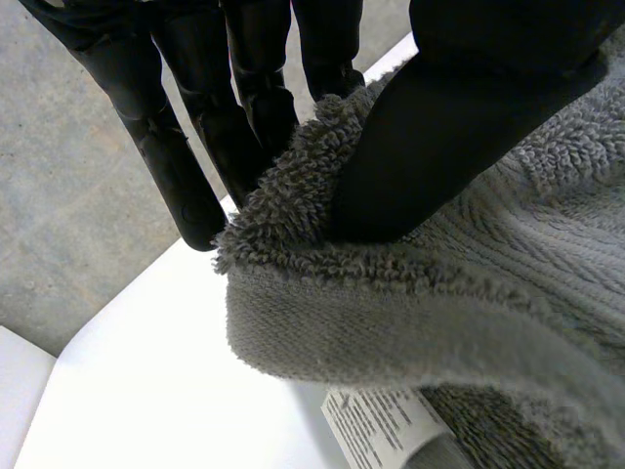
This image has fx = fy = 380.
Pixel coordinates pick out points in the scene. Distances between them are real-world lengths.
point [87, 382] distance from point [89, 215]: 213 millimetres
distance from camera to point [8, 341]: 463 millimetres
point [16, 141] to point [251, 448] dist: 452 millimetres
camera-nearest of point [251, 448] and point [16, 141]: point [251, 448]
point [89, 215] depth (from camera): 487 millimetres
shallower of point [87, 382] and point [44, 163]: point [87, 382]
